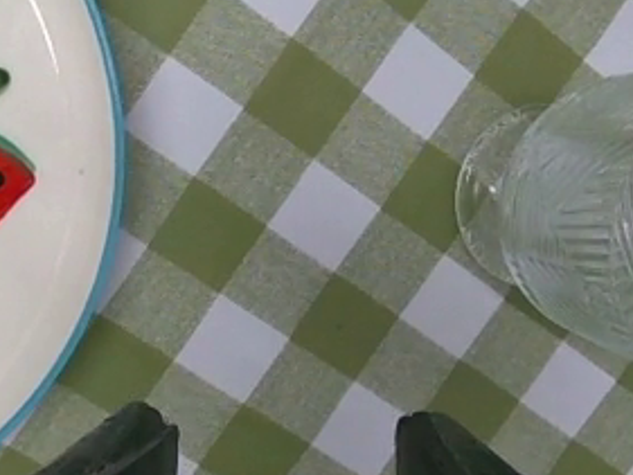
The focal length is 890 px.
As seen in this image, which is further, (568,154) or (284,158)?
(284,158)

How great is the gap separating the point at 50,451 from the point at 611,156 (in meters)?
0.174

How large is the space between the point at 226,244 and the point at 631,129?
120 mm

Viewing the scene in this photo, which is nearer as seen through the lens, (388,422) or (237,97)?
(237,97)

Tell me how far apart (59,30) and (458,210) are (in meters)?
0.124

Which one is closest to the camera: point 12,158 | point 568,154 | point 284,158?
point 568,154

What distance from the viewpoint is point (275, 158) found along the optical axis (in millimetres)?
256

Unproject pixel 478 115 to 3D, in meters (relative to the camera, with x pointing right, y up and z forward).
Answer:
(0.048, 0.036, 0.268)

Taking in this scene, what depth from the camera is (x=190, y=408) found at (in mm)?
260

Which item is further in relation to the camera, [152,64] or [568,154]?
[152,64]

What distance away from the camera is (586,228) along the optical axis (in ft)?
0.591

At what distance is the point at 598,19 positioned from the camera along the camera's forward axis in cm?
27.2

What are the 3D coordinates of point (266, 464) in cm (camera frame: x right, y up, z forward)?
(-1.5, -7.0, 26.7)

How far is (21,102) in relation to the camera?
232 millimetres

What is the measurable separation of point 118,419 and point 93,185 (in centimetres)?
11.6

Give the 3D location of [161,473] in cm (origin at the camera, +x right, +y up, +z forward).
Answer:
(-2.5, -3.7, 13.7)

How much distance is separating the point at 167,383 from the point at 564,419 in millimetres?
129

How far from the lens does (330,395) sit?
0.879 feet

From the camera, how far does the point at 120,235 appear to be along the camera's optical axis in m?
0.250

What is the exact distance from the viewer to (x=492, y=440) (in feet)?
0.924

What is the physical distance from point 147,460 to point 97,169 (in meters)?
0.125

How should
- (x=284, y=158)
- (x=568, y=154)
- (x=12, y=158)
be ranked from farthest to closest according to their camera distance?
(x=284, y=158) > (x=12, y=158) > (x=568, y=154)

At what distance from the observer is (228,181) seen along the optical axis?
10.01 inches
